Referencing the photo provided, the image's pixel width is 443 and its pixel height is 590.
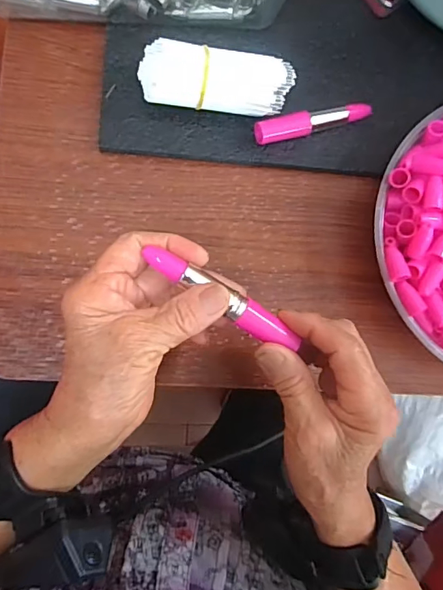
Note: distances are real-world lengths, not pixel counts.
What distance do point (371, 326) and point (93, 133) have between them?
270mm

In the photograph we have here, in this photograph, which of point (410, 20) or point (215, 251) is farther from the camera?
point (410, 20)

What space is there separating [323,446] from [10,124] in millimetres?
321

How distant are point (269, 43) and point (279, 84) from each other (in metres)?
0.07

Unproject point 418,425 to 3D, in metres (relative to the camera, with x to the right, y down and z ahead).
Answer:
(0.357, 0.236, 0.834)

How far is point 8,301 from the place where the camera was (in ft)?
1.09

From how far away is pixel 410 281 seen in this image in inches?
13.34

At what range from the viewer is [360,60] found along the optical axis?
0.40m

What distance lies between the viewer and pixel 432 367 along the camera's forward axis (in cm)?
37.4

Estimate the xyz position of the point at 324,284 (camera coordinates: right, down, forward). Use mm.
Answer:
(84, -8, 376)

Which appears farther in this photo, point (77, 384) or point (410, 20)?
point (410, 20)

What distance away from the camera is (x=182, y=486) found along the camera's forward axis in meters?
0.38

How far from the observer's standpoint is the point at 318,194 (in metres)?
0.38

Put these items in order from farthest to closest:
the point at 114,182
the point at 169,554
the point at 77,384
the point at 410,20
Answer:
the point at 410,20 > the point at 114,182 > the point at 169,554 > the point at 77,384

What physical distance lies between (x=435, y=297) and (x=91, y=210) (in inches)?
10.37

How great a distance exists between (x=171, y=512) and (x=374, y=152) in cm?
33.2

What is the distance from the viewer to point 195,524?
0.35 m

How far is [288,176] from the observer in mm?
376

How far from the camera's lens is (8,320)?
33.2 centimetres

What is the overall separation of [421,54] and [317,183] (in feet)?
0.50

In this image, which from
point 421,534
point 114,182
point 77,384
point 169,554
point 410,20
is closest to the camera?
point 77,384

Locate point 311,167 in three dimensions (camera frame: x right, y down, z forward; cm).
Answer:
(7.4, -10.5, 37.9)

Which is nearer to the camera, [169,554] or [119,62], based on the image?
[169,554]
